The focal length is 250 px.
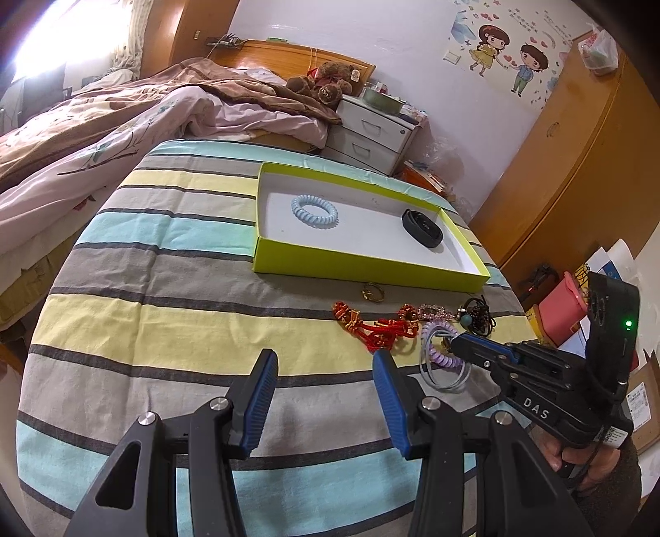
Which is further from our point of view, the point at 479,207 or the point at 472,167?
the point at 479,207

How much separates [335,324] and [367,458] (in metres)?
0.10

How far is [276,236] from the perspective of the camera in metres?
0.23

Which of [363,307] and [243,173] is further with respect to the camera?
[243,173]

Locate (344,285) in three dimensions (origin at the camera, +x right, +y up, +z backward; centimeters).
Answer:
(1.5, 0.3, -22.3)

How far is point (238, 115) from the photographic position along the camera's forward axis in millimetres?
689

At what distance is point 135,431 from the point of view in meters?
0.05

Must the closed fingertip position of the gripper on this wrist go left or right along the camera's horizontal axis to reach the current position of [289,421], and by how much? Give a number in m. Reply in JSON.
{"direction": "left", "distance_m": 0.022}

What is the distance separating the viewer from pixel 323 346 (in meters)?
0.18

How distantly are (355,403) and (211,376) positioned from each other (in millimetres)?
93

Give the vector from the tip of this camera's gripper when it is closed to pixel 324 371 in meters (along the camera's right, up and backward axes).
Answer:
(-0.002, -0.021, -0.033)

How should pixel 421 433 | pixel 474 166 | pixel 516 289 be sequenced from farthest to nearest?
pixel 474 166 > pixel 516 289 > pixel 421 433

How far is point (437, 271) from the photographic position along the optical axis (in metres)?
0.24

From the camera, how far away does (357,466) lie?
127 millimetres

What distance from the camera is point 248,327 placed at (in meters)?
0.16

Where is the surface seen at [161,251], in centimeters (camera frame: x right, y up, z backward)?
(-13.6, 3.1, -17.4)

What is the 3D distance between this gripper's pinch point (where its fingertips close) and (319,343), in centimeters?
4.7

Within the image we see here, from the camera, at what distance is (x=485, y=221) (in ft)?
4.04

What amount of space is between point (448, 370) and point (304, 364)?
13.1 cm

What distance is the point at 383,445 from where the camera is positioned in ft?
0.46

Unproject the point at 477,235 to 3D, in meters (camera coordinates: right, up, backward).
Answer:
(0.873, 0.311, -1.268)

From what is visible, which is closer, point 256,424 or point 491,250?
point 256,424

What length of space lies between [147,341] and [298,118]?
1050 millimetres

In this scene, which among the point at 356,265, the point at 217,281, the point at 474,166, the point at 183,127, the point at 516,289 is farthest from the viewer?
the point at 474,166

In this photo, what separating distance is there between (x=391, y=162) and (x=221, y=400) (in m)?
1.31

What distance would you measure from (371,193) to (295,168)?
11.2 centimetres

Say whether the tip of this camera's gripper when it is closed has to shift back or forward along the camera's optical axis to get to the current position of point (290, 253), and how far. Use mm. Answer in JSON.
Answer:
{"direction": "forward", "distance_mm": 57}
